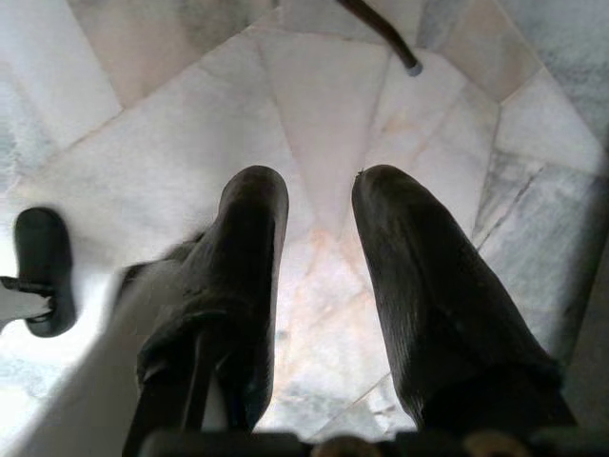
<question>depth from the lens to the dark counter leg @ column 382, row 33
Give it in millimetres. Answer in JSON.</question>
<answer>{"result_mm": 663}</answer>
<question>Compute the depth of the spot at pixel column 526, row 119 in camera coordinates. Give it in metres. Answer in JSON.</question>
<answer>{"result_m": 0.728}</answer>
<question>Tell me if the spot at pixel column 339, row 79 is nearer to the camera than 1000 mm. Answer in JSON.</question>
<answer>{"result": true}</answer>
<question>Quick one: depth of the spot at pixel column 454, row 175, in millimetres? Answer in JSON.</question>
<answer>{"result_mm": 714}</answer>
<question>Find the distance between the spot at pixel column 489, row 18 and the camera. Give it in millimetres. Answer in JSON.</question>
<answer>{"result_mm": 694}</answer>
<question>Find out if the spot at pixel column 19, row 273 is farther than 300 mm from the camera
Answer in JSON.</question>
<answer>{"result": true}</answer>
